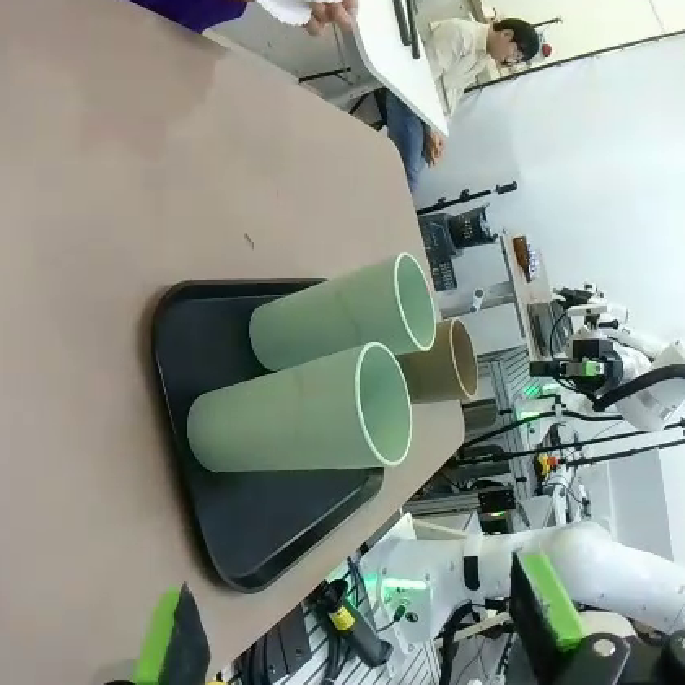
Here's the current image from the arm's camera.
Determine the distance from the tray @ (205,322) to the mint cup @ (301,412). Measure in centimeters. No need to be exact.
14 cm.
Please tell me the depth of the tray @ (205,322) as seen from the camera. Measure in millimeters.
473 mm.
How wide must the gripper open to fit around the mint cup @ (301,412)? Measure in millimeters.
74 mm.
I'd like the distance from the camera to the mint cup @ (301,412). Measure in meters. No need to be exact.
0.39 m.
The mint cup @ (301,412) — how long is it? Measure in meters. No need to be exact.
0.17 m.
